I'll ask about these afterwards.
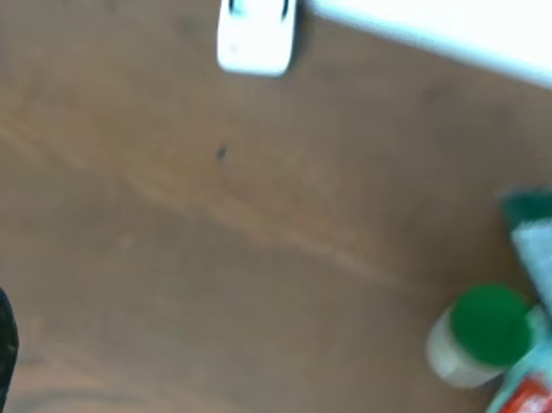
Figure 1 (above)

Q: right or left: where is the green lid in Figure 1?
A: right
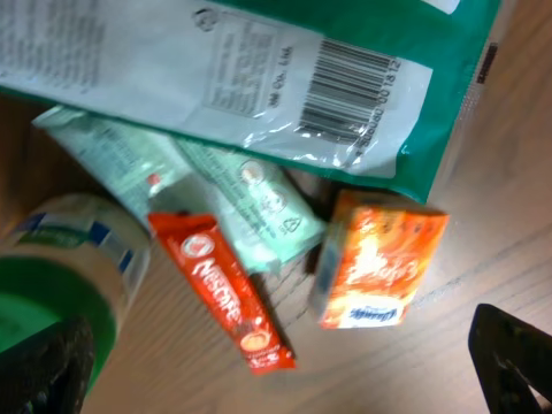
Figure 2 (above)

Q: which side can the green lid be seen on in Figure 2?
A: left
